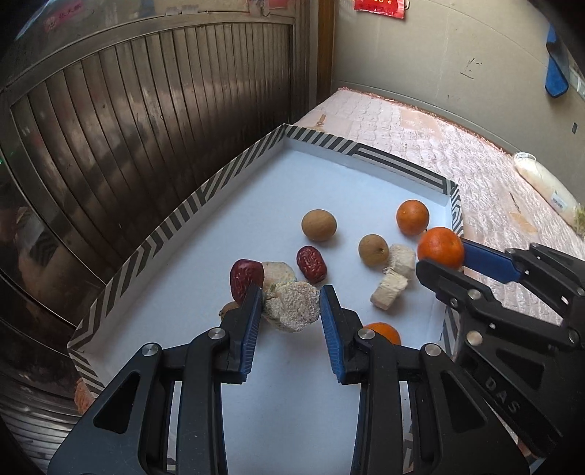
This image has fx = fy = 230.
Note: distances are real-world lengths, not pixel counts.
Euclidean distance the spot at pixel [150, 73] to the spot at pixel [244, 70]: 8 inches.
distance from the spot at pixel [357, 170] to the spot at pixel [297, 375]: 9 inches.
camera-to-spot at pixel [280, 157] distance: 11 inches.
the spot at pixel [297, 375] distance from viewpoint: 5 inches.
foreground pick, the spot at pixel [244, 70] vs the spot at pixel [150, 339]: The spot at pixel [150, 339].
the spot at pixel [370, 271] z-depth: 7 inches.
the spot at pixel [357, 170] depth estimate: 10 inches.
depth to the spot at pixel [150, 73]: 7 inches.
